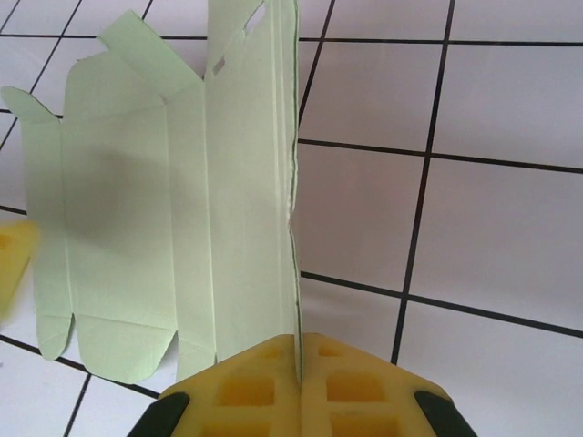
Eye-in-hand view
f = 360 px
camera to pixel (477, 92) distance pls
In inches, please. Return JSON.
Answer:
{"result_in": 10.1}
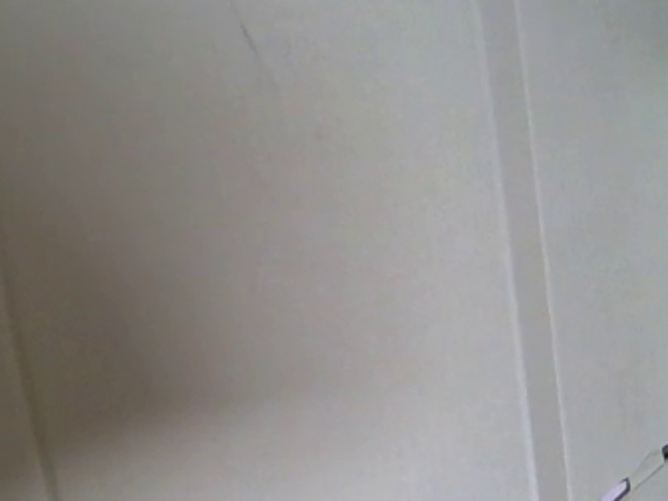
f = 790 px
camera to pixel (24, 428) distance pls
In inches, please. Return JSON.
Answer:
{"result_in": 3.8}
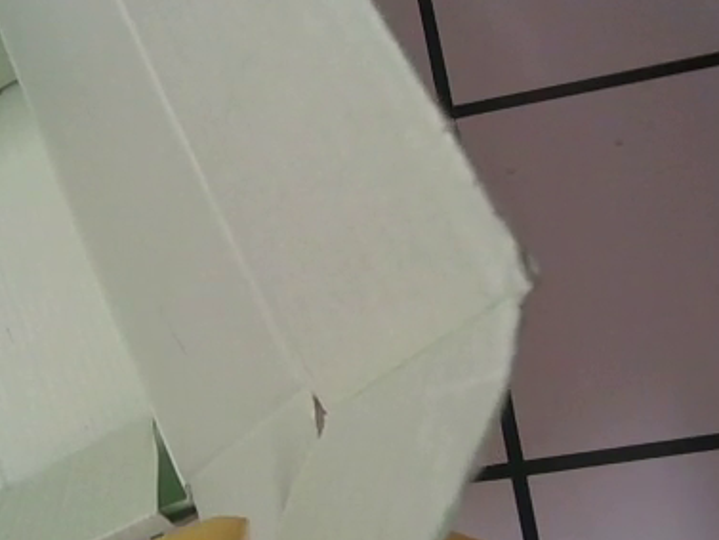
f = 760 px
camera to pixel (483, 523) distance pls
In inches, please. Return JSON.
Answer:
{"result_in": 7.9}
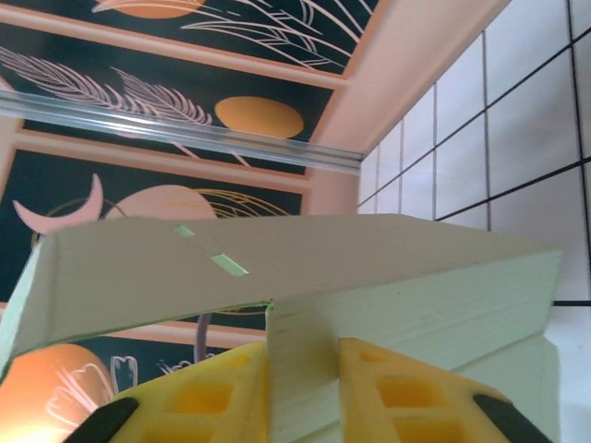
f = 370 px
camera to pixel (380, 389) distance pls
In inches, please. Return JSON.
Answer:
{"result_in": 2.7}
